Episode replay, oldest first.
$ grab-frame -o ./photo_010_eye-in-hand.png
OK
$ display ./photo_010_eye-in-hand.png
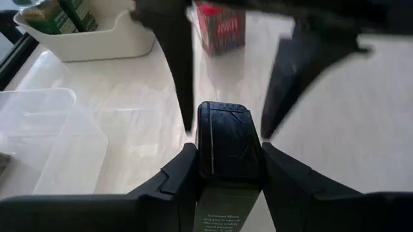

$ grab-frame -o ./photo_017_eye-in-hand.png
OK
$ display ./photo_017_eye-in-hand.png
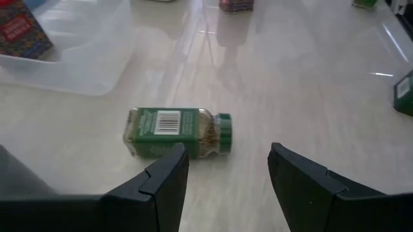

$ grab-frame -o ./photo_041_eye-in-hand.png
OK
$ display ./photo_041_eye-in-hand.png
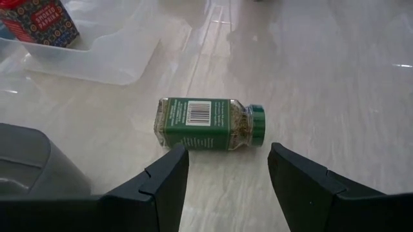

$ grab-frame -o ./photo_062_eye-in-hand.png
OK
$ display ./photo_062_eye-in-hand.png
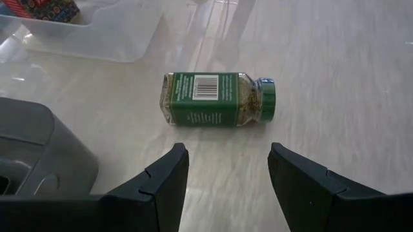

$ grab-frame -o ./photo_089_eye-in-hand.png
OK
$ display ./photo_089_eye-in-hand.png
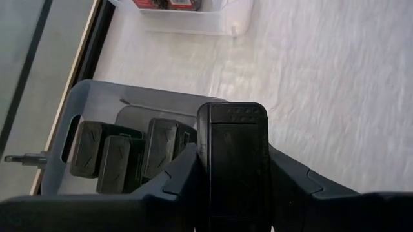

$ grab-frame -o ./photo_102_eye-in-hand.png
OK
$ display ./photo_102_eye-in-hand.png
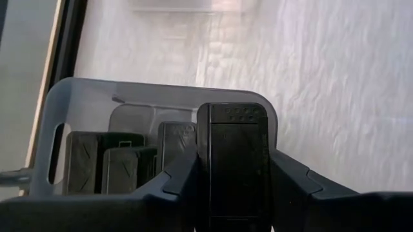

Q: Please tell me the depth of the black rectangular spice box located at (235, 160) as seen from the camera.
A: around 0.082 m
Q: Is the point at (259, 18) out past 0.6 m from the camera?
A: no
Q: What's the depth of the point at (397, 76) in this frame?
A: around 0.219 m
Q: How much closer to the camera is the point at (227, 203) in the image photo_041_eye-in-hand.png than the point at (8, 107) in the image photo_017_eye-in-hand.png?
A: 0.062 m
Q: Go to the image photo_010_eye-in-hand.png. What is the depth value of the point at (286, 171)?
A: around 0.073 m
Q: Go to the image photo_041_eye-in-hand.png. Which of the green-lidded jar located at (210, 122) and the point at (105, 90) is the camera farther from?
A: the point at (105, 90)
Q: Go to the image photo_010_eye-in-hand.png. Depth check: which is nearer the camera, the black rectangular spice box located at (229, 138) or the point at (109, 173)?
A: the black rectangular spice box located at (229, 138)
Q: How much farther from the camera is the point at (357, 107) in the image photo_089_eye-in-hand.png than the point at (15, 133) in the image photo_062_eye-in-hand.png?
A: 0.119 m
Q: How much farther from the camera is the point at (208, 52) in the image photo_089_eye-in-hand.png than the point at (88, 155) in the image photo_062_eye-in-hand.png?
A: 0.118 m
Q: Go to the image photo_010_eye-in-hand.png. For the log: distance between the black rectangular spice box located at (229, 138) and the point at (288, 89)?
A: around 0.049 m
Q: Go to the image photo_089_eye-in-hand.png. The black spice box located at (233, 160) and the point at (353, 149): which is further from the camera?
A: the point at (353, 149)
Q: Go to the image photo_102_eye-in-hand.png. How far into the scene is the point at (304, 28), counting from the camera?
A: around 0.236 m
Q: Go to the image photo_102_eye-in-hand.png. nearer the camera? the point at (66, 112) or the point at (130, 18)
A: the point at (66, 112)
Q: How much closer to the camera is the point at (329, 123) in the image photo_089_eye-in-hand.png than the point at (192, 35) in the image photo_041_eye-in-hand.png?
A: 0.084 m
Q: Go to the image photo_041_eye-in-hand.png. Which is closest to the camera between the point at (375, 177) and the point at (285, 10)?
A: the point at (375, 177)
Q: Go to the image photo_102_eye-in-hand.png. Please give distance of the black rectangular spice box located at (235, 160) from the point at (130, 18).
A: around 0.262 m
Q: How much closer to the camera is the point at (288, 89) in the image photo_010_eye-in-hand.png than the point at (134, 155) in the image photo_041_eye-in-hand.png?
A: 0.107 m
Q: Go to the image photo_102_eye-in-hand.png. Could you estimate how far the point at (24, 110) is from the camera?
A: around 0.275 m
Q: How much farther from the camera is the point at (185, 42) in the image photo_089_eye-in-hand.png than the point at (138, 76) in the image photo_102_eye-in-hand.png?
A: 0.051 m
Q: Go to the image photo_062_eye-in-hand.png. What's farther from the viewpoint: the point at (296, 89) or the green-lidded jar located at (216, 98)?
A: the point at (296, 89)
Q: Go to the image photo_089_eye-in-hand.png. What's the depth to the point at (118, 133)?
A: around 0.236 m
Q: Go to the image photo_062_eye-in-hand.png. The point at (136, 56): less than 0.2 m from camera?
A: no
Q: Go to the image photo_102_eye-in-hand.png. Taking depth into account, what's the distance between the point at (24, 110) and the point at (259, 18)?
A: around 0.324 m
